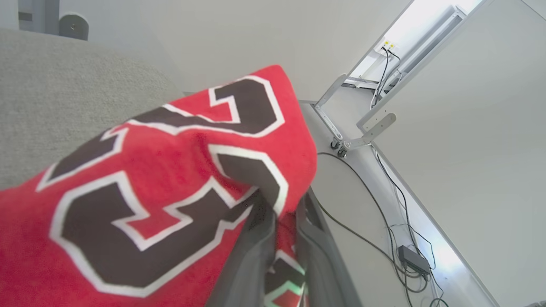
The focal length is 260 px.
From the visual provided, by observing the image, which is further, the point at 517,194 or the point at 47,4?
the point at 517,194

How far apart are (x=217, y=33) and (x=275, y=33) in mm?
152

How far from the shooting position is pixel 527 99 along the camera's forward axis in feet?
2.14

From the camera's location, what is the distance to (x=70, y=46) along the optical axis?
0.927 feet

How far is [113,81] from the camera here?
282 millimetres

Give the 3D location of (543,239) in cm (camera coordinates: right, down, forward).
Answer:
(71.4, 22.8, 64.4)

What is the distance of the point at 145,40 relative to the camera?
49.0cm

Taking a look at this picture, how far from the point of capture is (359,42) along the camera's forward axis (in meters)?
0.84

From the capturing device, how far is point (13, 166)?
180mm

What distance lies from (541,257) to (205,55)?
3.299 ft

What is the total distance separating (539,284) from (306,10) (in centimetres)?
94.7

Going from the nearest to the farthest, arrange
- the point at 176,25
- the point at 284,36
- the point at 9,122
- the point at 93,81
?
the point at 9,122, the point at 93,81, the point at 176,25, the point at 284,36

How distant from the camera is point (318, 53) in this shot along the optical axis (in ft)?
2.57

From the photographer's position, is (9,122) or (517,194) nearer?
(9,122)

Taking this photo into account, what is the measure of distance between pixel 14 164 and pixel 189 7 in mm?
409

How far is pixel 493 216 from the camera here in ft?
2.35

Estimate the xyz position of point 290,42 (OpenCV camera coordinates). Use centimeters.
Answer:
(4.7, -29.7, 68.9)

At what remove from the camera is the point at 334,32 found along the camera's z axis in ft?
2.42

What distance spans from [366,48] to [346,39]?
0.459 feet

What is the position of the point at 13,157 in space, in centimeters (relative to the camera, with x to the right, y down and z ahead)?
(-18.4, 0.3, 18.4)

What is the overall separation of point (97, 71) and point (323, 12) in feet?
1.84

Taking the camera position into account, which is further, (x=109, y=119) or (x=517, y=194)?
(x=517, y=194)

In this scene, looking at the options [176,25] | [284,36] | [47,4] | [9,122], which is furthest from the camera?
[284,36]
